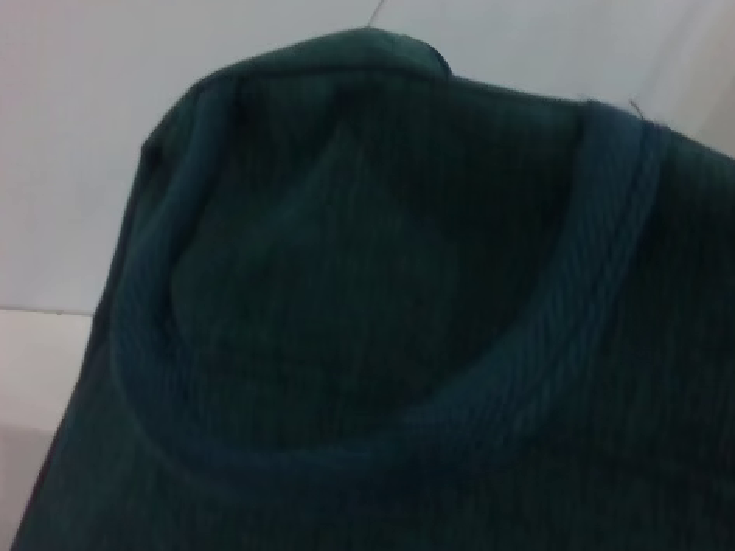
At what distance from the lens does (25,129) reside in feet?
1.48

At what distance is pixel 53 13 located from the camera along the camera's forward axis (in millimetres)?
427

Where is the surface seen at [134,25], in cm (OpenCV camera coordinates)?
(-11.3, -12.1, 46.6)

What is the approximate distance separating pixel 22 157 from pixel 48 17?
7.0 cm

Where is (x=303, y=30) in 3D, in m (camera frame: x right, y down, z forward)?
(-0.037, -0.145, 0.563)

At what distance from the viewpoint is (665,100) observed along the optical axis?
123.1 centimetres

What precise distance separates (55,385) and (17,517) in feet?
0.40

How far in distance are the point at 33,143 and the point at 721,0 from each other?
98.6cm

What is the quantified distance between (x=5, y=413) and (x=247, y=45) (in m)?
0.24

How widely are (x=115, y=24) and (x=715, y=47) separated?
3.392ft

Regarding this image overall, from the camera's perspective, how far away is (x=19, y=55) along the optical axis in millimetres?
426

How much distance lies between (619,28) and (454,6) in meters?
0.34

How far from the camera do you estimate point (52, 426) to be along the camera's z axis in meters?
0.42

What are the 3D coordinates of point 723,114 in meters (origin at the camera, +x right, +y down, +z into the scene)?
(0.560, -0.255, 1.487)

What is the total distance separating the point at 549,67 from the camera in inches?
34.22

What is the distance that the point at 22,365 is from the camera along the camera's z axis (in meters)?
0.46

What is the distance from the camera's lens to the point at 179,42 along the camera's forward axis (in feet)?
1.62

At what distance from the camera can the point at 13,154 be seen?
0.46 m
